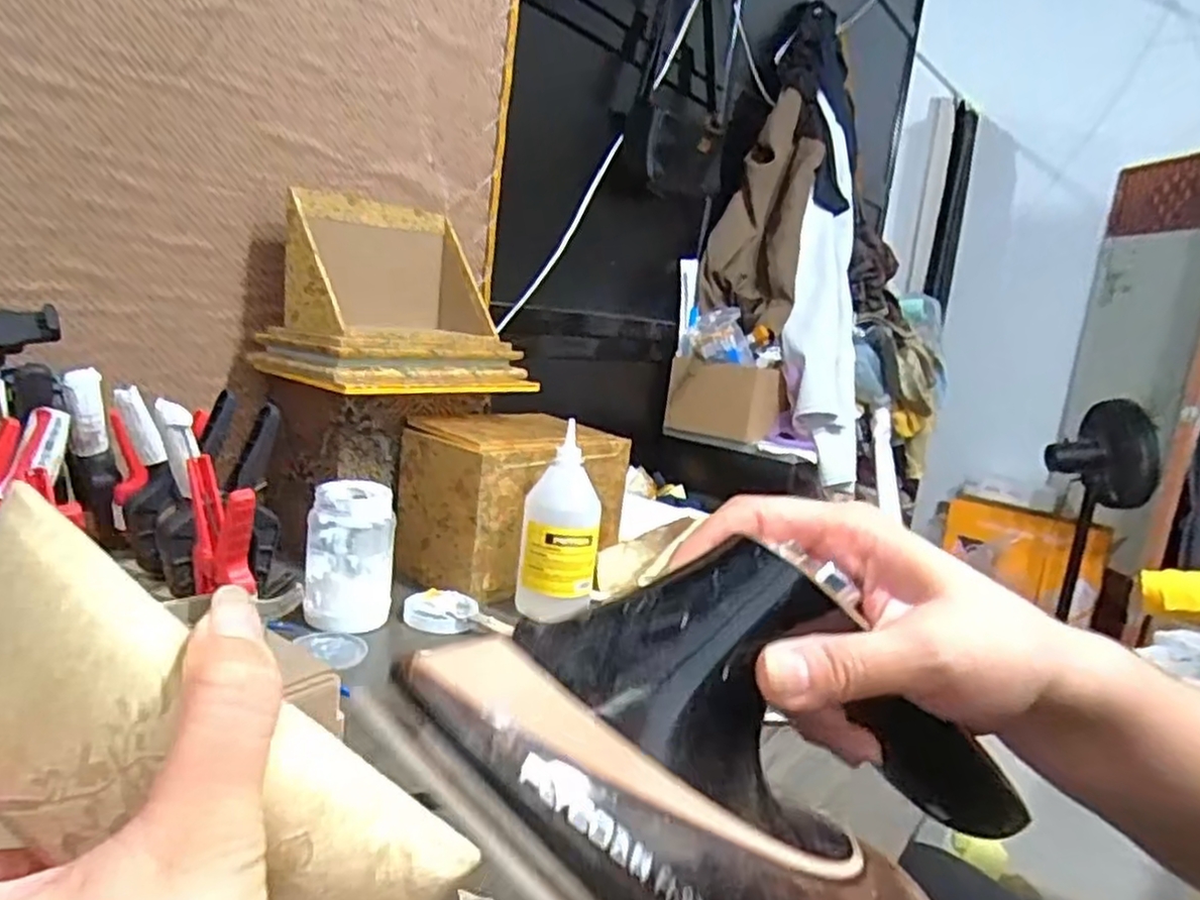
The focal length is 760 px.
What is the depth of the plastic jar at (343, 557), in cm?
70.9
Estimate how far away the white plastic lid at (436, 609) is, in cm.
72.9
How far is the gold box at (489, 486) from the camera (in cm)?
88.1
